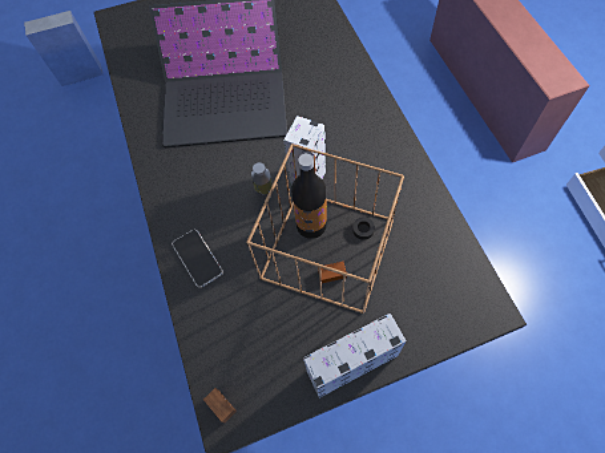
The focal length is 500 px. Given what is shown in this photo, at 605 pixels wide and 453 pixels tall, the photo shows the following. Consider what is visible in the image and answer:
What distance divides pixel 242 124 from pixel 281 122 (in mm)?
107

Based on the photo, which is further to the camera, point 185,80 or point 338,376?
point 185,80

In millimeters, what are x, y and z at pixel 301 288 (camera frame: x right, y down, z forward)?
(-1, 144, 1168)

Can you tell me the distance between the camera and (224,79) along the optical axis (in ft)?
4.834

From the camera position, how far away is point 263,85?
145.4 cm

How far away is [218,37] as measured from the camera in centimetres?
142.1

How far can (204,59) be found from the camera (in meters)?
1.449

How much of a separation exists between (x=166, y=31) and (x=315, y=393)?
3.422ft

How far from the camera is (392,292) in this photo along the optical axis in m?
1.181

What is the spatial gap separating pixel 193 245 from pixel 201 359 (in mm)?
276

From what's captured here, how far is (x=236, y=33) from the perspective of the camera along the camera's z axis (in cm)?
141.7

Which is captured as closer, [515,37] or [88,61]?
[515,37]

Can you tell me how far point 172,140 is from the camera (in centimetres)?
138.8

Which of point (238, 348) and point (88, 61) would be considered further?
point (88, 61)

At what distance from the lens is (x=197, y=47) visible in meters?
1.432

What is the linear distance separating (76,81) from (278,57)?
1490mm

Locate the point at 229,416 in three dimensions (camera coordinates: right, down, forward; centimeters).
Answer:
(-15.0, 39.3, 106.9)

